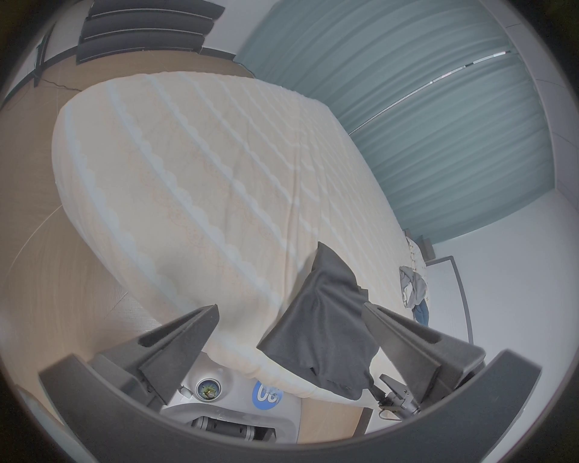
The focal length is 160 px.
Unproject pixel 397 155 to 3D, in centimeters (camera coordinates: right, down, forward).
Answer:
(106.6, -74.9, 124.8)

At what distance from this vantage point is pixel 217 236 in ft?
0.559

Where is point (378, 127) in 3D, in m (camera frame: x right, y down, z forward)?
(0.847, -0.976, 1.171)

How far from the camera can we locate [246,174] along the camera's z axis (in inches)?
9.08

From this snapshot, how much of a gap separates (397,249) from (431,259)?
1138 mm

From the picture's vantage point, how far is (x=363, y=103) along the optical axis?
109.3 centimetres

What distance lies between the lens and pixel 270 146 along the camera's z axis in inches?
11.76

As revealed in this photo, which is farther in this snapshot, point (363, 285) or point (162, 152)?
point (363, 285)

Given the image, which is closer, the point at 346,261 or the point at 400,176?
the point at 346,261

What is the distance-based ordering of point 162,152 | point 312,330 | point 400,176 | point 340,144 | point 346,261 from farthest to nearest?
point 400,176 > point 340,144 > point 346,261 > point 312,330 > point 162,152

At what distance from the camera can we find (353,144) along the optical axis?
107.8 cm

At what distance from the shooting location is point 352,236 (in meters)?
0.426

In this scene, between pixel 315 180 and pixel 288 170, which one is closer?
pixel 288 170

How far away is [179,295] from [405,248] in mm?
1510

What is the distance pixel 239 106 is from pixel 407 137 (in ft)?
5.255

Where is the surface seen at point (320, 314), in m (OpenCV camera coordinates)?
(0.048, 0.123, 0.214)

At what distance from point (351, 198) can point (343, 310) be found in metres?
0.396

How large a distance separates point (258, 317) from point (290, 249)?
4.37 inches

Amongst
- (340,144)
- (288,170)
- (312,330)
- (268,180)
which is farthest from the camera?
(340,144)

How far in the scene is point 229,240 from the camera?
0.179m

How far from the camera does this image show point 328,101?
1.197 m

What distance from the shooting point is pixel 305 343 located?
0.616ft

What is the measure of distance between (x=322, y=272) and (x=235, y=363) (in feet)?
0.548
